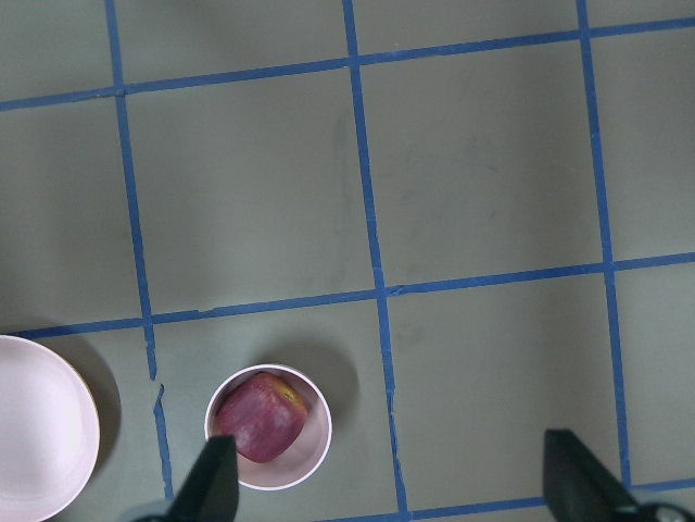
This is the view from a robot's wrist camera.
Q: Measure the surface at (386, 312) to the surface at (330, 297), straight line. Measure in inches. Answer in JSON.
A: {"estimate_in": 2.3}
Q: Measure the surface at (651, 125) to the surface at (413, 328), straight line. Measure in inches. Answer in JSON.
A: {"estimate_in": 12.5}
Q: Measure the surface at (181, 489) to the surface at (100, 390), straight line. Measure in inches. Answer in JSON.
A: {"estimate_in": 18.8}
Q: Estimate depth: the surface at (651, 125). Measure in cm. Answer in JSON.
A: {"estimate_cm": 51.1}
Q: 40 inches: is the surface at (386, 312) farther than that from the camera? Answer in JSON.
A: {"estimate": false}
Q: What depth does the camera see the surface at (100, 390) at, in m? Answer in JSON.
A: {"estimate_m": 0.530}
